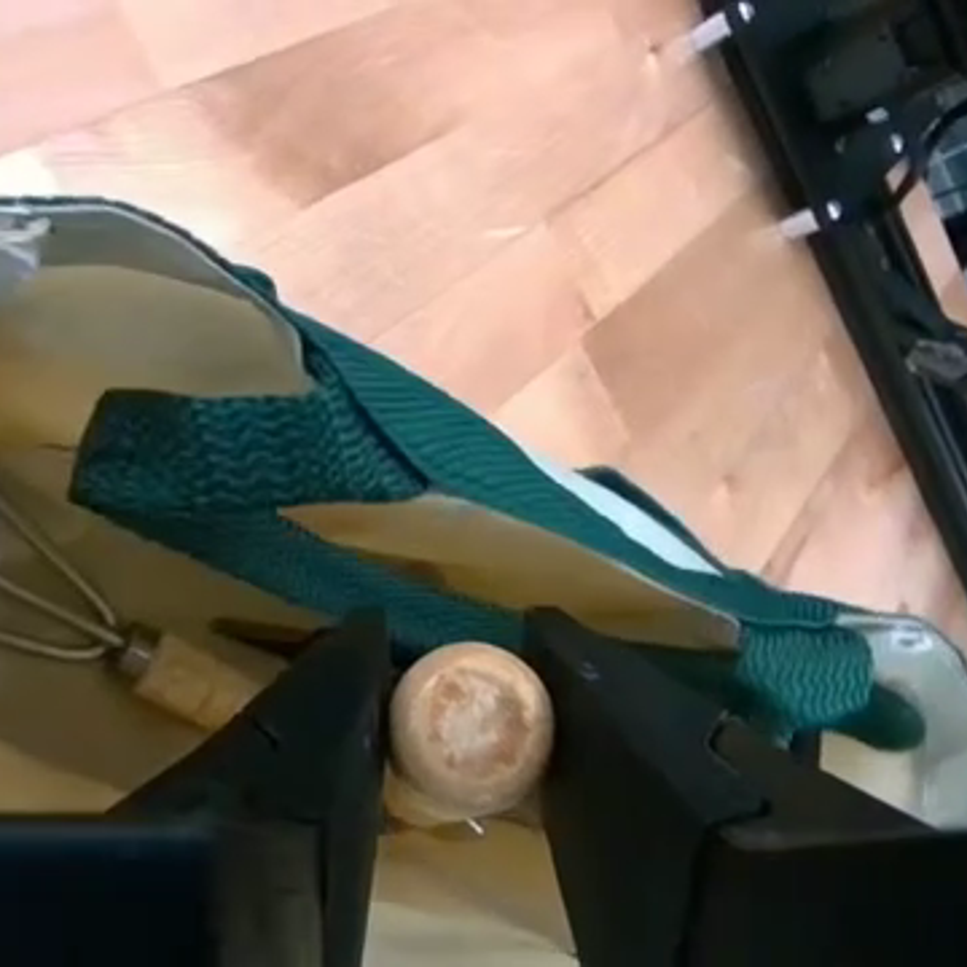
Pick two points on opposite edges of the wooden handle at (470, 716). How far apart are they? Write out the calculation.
Real size ≈ 1.8 cm
Opposite edges: (465, 822), (474, 642)
Apparent size = sqrt((474 - 465)^2 + (822 - 642)^2) = 180 px
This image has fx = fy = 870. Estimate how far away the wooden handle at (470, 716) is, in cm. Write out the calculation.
Distance from the camera = focal length * real size / apparent size = 870 * 1.8 / 180 = 8.7 cm
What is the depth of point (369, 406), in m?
0.108
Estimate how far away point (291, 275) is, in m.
0.277
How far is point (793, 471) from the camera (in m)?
0.437
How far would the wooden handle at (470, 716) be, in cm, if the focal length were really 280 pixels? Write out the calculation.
Distance from the camera = focal length * real size / apparent size = 280 * 1.8 / 180 = 2.8 cm
